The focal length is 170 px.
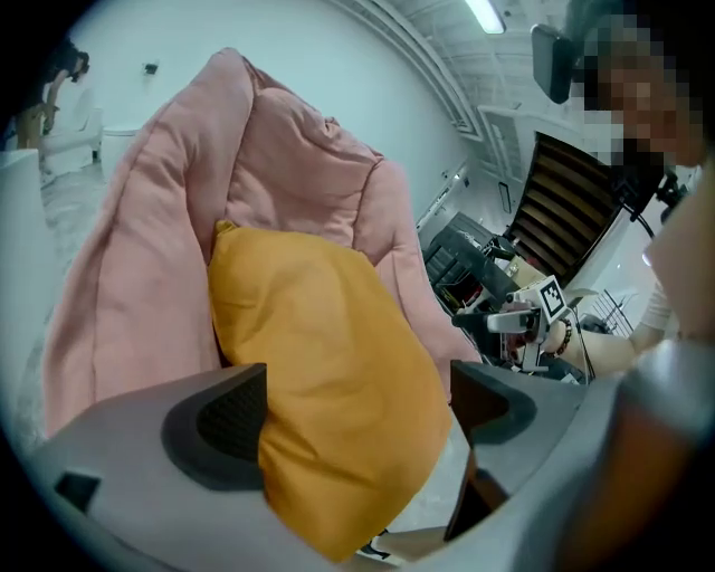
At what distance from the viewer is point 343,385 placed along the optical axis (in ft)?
0.512

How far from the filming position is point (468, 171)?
2.726 metres

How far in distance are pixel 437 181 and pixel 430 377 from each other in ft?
11.135

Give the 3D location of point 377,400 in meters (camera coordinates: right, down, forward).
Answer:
(0.018, 0.132, 0.167)

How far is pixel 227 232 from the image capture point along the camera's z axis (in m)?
0.218

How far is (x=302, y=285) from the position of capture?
218 millimetres

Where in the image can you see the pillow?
(324, 359)

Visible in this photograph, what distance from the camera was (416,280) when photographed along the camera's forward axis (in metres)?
0.447

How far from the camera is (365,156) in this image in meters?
0.426

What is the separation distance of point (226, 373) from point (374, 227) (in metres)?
0.478

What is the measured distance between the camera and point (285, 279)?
21.2 centimetres

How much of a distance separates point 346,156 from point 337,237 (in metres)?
0.218

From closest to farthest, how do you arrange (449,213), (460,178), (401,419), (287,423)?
(287,423), (401,419), (460,178), (449,213)

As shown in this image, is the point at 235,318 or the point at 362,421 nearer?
the point at 362,421

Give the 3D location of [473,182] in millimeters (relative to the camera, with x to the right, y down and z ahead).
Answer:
(2448, -2200, 2967)

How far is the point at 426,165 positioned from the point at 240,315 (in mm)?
3182

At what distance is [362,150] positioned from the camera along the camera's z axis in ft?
1.347

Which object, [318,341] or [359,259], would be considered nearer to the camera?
[318,341]
